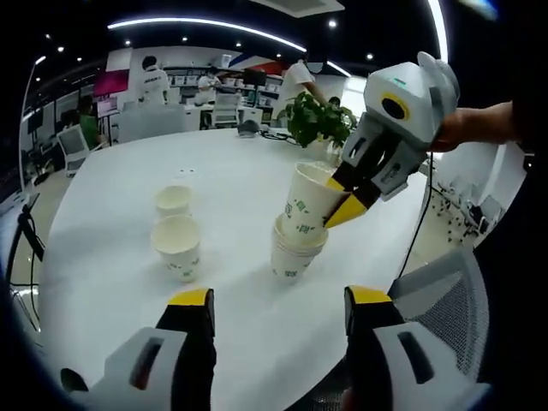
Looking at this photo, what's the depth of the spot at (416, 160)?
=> 13.8 centimeters.
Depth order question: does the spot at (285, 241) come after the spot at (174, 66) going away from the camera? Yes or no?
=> No.
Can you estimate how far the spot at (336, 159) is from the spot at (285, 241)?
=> 69.5 centimeters.
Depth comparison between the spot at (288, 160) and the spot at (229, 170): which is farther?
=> The spot at (288, 160).
